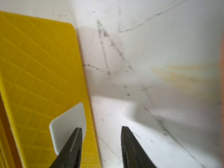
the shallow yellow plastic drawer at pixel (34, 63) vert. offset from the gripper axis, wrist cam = Up by 55 millimetres.
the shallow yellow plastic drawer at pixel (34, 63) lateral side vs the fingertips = Left.
